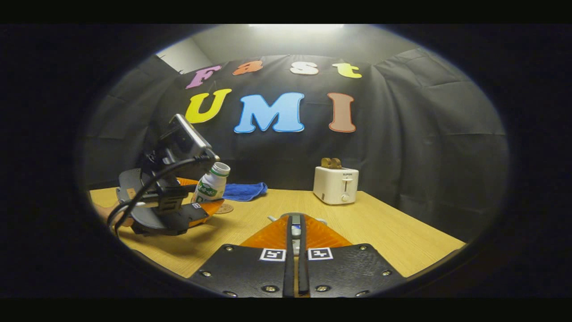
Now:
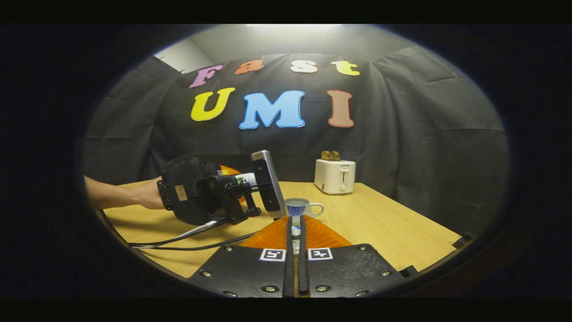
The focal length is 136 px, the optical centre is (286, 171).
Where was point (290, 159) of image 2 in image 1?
[287, 166]
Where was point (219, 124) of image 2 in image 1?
[213, 127]
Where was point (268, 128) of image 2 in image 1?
[265, 132]
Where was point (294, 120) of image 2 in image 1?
[293, 124]
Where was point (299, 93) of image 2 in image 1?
[298, 95]
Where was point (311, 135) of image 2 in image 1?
[311, 140]
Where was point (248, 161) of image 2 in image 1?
[242, 167]
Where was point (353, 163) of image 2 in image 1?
[356, 172]
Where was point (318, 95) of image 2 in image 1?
[319, 98]
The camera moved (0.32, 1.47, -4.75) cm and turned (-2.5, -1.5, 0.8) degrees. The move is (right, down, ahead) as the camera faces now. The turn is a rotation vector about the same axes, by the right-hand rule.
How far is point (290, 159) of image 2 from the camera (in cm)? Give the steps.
Match in image 1: (287, 166)
Lens distortion: small
Corrected for the turn = (287, 166) rotated by (2.5, 1.5, -0.8) degrees = (290, 160)
Disparity in y = 160 - 159 = 1 px, too small to triangulate
Depth by eye ≈ 72.2 cm
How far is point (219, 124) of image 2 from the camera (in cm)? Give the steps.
Match in image 1: (213, 127)
Lens distortion: too large to triangulate
Depth by eye ≈ 66.5 cm
